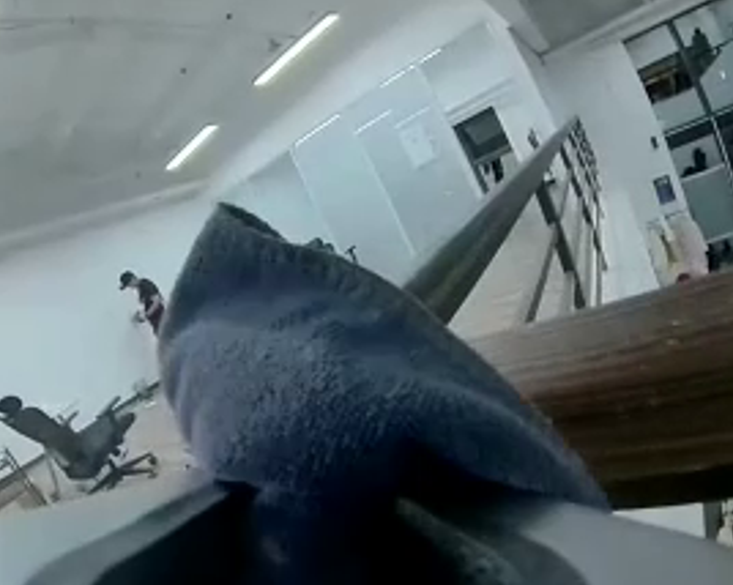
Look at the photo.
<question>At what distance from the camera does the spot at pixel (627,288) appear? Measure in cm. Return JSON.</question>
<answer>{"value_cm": 237.5}</answer>
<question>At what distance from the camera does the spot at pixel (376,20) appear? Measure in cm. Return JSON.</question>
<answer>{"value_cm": 506.2}</answer>
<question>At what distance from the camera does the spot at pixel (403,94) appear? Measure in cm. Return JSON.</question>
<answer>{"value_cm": 529.6}</answer>
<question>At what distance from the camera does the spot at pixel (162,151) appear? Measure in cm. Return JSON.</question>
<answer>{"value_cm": 673.6}</answer>
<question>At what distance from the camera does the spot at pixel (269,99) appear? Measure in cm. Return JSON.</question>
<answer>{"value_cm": 621.2}</answer>
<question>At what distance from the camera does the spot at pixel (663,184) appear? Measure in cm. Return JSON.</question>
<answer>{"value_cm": 721.0}</answer>
